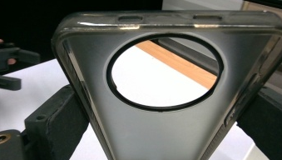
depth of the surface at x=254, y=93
Approximately 7.0 cm

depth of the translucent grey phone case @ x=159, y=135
Approximately 9.8 cm

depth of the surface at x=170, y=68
Approximately 55.7 cm

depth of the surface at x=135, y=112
Approximately 8.4 cm

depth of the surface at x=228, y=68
Approximately 6.3 cm

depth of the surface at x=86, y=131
Approximately 37.5 cm

